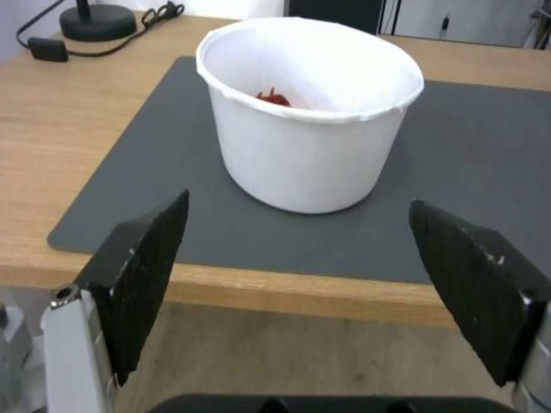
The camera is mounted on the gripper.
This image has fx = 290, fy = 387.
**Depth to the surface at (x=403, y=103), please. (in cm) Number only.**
23.6

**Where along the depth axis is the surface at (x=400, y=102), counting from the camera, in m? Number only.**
0.234

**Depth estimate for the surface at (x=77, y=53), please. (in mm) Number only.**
512

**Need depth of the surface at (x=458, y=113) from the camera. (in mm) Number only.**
468

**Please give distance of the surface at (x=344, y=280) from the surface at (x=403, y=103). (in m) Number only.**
0.120

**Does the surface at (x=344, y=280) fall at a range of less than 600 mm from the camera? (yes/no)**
Yes.

